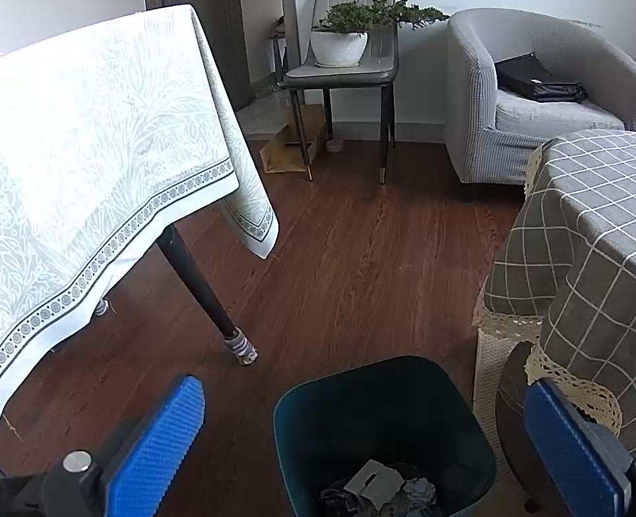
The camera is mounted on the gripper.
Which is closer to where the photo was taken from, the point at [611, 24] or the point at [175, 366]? The point at [175, 366].
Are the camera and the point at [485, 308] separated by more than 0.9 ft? Yes.
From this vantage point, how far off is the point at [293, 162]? 5.6 ft.
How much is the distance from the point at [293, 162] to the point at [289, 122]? 1.1 ft.
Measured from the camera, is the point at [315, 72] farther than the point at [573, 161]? Yes.
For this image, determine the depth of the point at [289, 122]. 6.3 ft.
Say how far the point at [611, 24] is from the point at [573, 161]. 5.2 ft.
